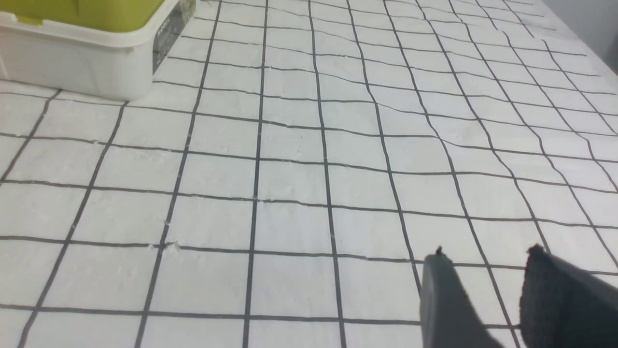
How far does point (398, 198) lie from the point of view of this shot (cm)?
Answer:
36.0
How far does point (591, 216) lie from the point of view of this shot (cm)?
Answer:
37.9
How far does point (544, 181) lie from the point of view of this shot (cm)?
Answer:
40.8
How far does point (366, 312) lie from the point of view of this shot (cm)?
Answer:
27.8
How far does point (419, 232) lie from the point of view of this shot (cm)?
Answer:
33.6
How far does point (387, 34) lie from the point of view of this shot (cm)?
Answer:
60.1
